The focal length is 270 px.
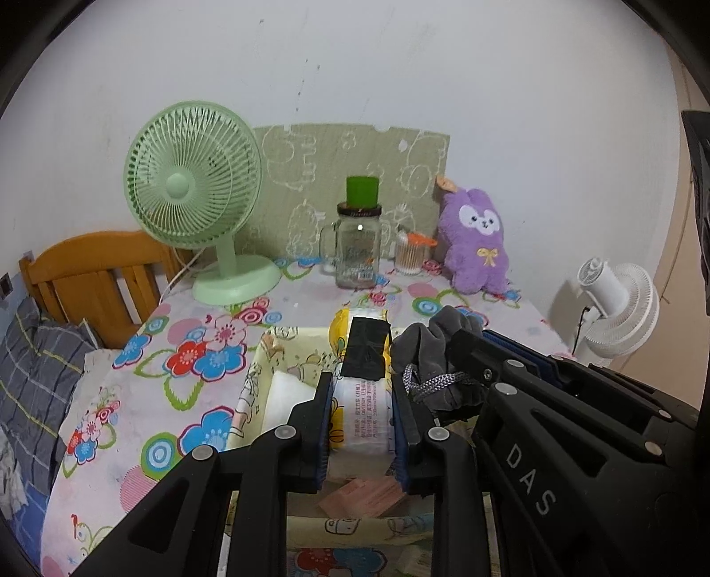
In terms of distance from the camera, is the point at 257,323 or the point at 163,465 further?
the point at 257,323

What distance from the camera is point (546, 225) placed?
55.3 centimetres

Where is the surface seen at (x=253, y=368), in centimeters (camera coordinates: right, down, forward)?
(-7.2, 4.0, 17.6)

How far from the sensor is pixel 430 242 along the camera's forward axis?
46.6cm

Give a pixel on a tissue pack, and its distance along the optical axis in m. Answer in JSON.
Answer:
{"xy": [361, 399], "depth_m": 0.096}

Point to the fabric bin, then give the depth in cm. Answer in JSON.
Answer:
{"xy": [284, 351], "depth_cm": 21.8}

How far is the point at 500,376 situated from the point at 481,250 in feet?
1.371

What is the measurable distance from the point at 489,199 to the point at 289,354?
0.510 meters

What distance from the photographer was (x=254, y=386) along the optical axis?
16.9cm

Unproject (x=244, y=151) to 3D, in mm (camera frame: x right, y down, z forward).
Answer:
(-140, -195, 275)

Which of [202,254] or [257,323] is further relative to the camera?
[202,254]

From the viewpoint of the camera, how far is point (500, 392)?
66 millimetres

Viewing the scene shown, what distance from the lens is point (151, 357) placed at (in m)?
0.299

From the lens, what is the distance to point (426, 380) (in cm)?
11.9

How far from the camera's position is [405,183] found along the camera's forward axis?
1.650 feet

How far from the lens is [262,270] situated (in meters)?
0.474

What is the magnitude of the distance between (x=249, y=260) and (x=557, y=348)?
575 millimetres

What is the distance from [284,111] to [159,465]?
0.574 m

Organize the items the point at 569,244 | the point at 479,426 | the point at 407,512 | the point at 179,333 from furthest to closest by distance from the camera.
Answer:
the point at 569,244, the point at 179,333, the point at 407,512, the point at 479,426
